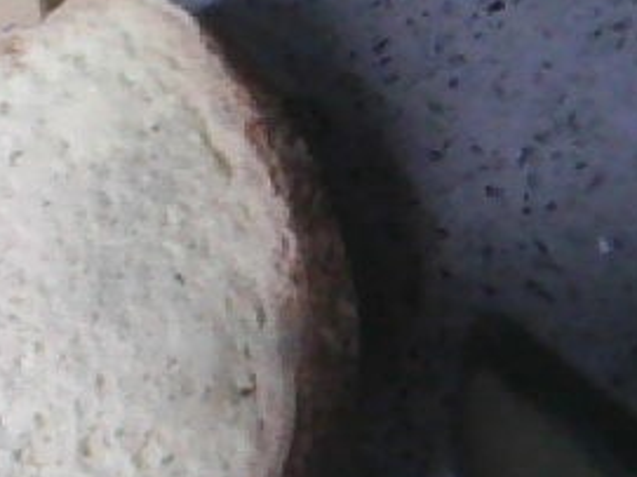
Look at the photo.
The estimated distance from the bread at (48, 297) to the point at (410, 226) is 59 mm.
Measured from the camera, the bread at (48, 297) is 180 mm away.
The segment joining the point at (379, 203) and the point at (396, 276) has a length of 13 mm.
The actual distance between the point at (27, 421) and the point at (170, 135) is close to 49 mm.
